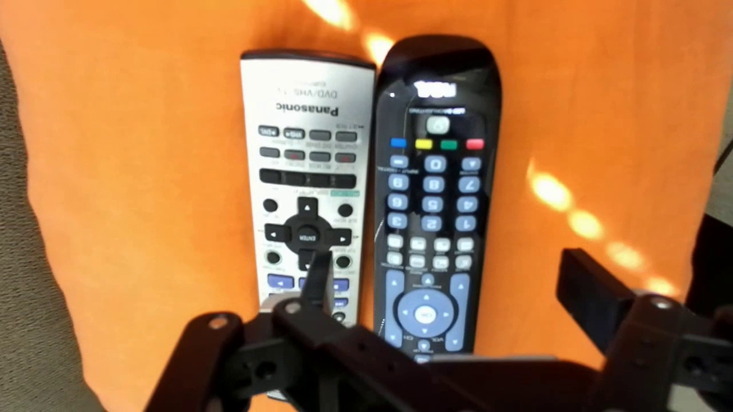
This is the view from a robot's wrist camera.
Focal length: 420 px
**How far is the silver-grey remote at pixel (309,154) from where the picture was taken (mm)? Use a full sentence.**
The distance from the camera to the silver-grey remote at pixel (309,154) is 168 mm.

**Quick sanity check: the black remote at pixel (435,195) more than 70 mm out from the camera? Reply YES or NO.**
YES

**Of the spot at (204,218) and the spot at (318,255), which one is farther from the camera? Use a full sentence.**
Between the spot at (318,255) and the spot at (204,218), the more distant from the lens is the spot at (204,218).

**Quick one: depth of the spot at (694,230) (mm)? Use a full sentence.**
Looking through the camera, the spot at (694,230) is about 228 mm away.

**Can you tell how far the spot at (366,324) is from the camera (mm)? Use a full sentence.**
Seen from the camera, the spot at (366,324) lies at a depth of 220 mm.

